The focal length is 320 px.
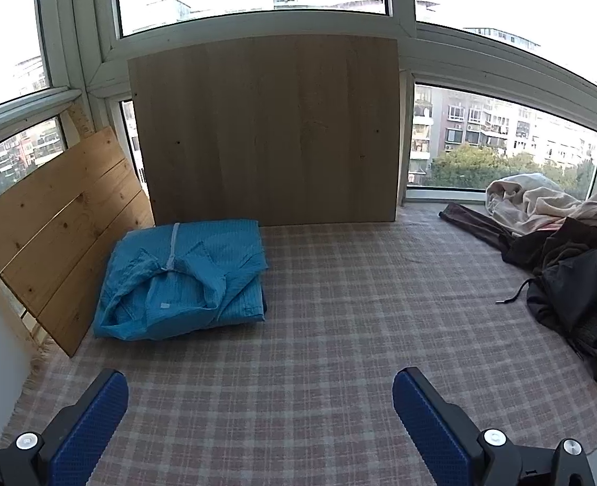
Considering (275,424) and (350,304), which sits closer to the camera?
(275,424)

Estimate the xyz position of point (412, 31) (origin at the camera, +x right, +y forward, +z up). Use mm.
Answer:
(248, 537, 440)

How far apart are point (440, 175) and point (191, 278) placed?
2.210 ft

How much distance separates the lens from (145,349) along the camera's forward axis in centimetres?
40.2

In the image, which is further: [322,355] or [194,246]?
[194,246]

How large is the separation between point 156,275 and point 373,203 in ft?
1.493

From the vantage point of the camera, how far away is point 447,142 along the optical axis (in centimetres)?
74.4

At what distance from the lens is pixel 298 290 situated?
0.513 meters

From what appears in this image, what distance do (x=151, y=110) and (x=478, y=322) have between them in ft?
2.268

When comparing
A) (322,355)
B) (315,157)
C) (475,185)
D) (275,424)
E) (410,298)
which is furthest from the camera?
(475,185)

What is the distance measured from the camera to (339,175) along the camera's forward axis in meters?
0.643

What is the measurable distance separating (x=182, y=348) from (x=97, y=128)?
55.5 cm

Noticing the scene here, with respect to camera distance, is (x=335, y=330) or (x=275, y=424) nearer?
(x=275, y=424)

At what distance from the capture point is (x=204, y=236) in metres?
0.529

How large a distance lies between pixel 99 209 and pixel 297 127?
0.412 meters

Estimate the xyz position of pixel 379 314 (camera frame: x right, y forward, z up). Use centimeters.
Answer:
(12.3, 46.6, -10.5)

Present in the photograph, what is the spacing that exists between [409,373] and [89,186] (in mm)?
623

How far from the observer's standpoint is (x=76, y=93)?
1.734ft

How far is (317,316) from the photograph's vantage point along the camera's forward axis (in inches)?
18.30

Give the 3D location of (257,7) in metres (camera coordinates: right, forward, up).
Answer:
(-0.064, 0.520, 0.478)

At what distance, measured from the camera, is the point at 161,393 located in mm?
343

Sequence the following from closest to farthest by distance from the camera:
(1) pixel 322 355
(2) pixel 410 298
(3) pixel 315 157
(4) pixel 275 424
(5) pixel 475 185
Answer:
1. (4) pixel 275 424
2. (1) pixel 322 355
3. (2) pixel 410 298
4. (3) pixel 315 157
5. (5) pixel 475 185

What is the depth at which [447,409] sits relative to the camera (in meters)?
0.077
